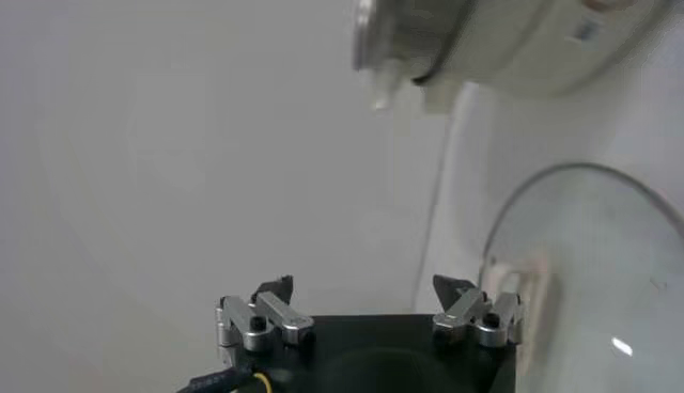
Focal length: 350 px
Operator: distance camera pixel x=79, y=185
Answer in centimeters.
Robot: 64.4 cm
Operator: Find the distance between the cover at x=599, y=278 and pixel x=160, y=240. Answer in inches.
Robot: 27.1 in
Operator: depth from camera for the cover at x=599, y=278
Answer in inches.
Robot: 11.4 in
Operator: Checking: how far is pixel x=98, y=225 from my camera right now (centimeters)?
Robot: 66.1 cm
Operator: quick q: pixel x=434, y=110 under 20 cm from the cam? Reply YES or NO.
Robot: NO
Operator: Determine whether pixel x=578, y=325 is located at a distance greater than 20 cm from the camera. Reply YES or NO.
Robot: YES
